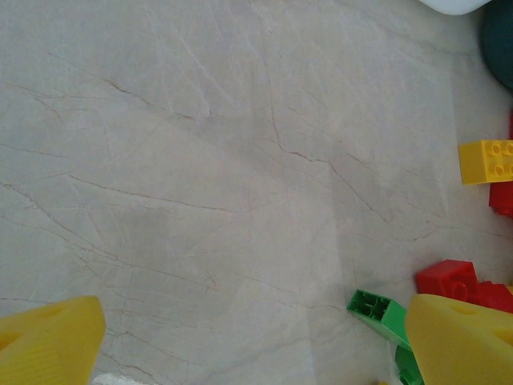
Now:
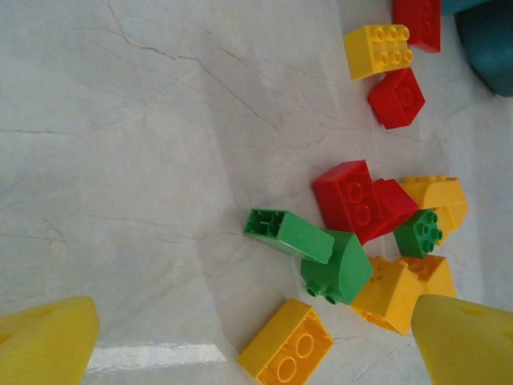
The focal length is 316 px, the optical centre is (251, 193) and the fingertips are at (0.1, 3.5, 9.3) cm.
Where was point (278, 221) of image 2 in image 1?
[382, 307]
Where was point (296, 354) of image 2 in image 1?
out of view
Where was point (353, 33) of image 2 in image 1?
[467, 145]
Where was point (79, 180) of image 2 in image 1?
[234, 246]
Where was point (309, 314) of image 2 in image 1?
out of view
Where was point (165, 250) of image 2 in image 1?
[282, 311]
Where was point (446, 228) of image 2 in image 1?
out of view
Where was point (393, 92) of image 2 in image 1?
[508, 200]
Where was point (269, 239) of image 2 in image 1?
[371, 320]
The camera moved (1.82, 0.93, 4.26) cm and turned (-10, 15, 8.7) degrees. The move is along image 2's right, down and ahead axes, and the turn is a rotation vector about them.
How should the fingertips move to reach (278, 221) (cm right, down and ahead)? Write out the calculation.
Same point in image 1: (382, 307)
Lens distortion: small, but there's too little parallax to triangulate reliably
Depth ≈ 16.6 cm
Right of the camera = (x − centre x) × depth / focal length = (278 − 251) × 16.6 / 316 = 1.4 cm
Down from the camera = (y − centre y) × depth / focal length = (221 − 193) × 16.6 / 316 = 1.5 cm
From the fingertips = (right, down, depth) − fingertips = (1.4, 1.5, 16.6) − (0.1, 3.5, 9.3) = (1.3, -2.0, 7.3) cm
Between the fingers? no
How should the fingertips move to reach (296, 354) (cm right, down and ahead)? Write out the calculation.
Same point in image 1: out of view, so can't triangulate
Depth ≈ 16.9 cm
Right of the camera = (x − centre x) × depth / focal length = (296 − 251) × 16.9 / 316 = 2.4 cm
Down from the camera = (y − centre y) × depth / focal length = (354 − 193) × 16.9 / 316 = 8.6 cm
From the fingertips = (right, down, depth) − fingertips = (2.4, 8.6, 16.9) − (0.1, 3.5, 9.3) = (2.3, 5.1, 7.6) cm
Between the fingers? no
